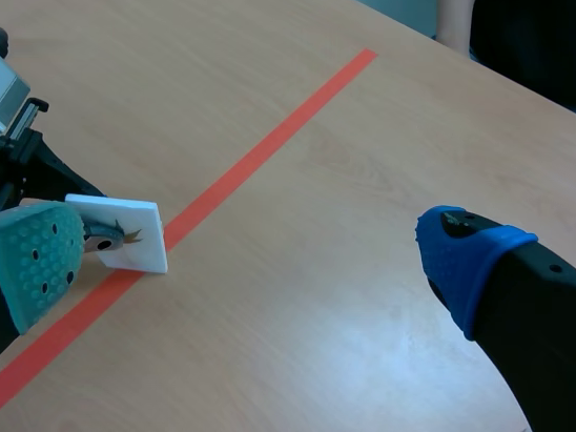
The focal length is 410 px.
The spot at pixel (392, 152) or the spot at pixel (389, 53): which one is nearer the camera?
the spot at pixel (392, 152)
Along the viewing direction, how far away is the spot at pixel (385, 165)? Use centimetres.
approximately 44.6 centimeters
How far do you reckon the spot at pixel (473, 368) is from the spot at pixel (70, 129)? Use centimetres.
approximately 43.8 centimeters
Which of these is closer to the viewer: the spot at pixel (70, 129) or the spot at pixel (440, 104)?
the spot at pixel (70, 129)
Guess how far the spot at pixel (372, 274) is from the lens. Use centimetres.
approximately 37.3 centimeters
